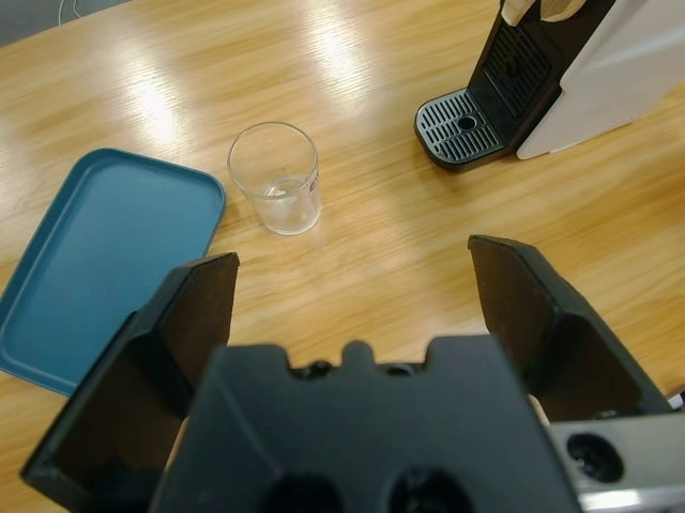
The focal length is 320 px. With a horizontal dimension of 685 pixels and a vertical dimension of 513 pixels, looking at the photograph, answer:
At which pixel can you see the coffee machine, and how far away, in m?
(578,64), 0.229 m

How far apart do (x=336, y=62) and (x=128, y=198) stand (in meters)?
0.287

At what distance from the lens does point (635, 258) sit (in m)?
0.329

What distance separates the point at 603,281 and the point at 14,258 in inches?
23.73

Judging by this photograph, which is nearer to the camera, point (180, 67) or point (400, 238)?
point (400, 238)

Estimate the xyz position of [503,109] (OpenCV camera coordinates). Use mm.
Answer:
(151, -165, 312)

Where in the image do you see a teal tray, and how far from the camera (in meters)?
[102,262], 0.316 meters

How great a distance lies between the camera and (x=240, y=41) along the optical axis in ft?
1.288

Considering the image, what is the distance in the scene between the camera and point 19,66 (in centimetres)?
37.8

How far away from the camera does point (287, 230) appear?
0.315m

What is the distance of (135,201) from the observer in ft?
1.095

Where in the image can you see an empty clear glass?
(276,176)

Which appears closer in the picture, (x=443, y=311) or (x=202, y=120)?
(x=443, y=311)

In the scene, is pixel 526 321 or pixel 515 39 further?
pixel 515 39

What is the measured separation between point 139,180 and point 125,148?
0.154 feet

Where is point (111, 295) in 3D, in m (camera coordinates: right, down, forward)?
(-0.231, 0.018, 0.308)

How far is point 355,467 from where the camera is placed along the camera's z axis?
41 millimetres

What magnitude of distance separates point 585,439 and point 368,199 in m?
0.313

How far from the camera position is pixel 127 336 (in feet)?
0.237

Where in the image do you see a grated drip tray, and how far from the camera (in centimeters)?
[460, 127], 33.6 centimeters

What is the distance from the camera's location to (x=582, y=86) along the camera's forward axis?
25.2 cm
